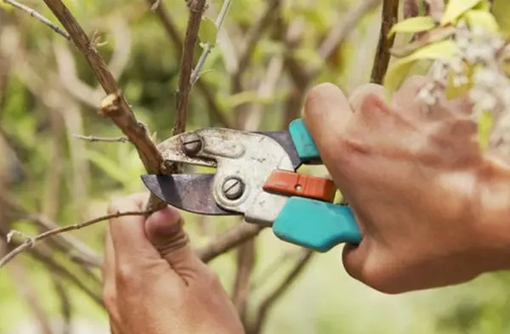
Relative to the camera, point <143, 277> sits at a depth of 65.2cm.
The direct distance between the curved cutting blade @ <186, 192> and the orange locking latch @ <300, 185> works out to 6.3cm.
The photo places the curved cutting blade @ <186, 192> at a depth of 62.2cm.
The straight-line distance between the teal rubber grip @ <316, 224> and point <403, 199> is 6.1cm.
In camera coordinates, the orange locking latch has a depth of 59.9cm.
